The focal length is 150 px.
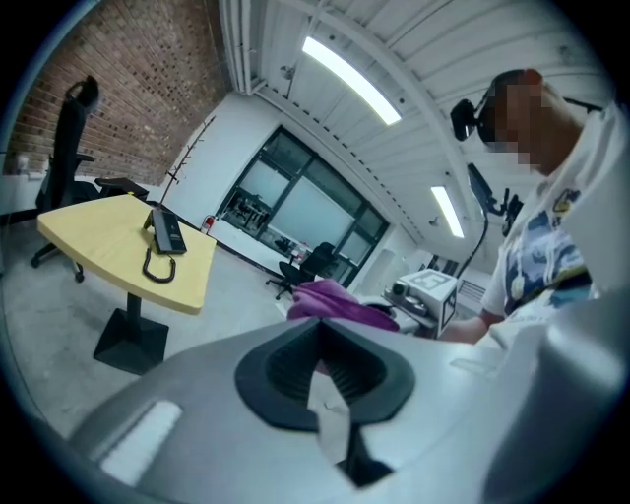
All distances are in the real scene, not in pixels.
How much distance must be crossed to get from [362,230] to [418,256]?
2.197 meters

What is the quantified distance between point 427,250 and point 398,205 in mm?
1671

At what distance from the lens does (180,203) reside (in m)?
1.975

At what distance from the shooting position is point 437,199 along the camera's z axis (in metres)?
1.634

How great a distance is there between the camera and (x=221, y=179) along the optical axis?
84.33 inches

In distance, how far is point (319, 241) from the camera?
10.695ft

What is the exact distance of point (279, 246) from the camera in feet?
9.901

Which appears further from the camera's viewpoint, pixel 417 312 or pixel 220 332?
pixel 220 332

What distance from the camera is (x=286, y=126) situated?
2.390 m

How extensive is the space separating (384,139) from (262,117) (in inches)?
82.18

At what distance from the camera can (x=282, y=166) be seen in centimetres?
267.3

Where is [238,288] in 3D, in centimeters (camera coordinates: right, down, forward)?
(-99.1, 53.8, 174.9)

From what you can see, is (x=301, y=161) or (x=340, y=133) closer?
(x=340, y=133)

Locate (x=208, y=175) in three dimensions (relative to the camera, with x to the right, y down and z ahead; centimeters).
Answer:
(-181.0, -120.5, 203.9)

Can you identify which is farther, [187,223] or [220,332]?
[187,223]

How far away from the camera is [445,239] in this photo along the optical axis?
2903 mm

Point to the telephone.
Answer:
(166, 230)

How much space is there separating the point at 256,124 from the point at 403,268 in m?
4.298
